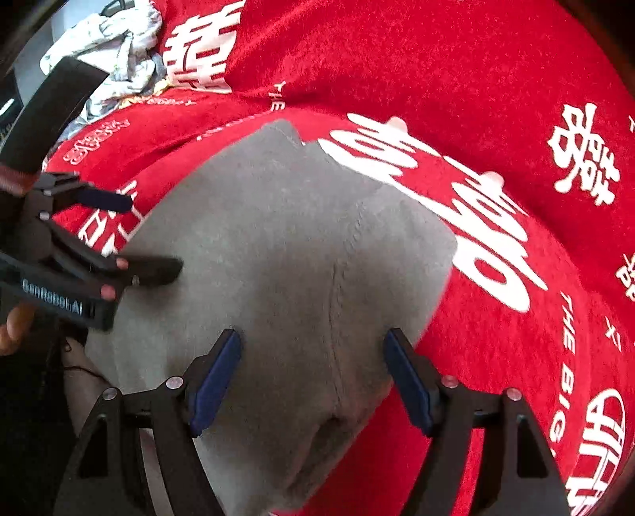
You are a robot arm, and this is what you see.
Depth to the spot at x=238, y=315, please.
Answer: around 123 millimetres
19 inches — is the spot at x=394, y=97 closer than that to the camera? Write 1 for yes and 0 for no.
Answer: 1
